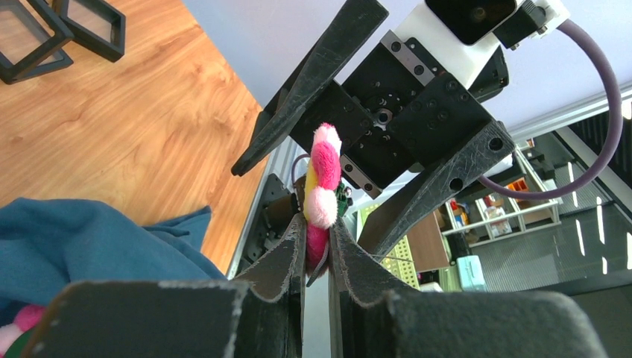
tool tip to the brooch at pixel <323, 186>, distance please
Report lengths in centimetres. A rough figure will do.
3 centimetres
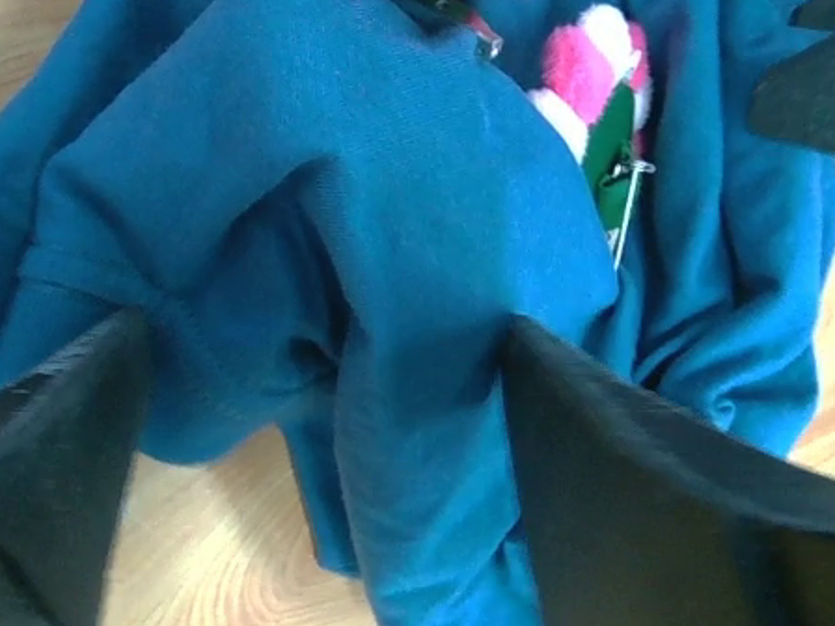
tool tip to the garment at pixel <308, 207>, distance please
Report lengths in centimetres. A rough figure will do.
4 centimetres
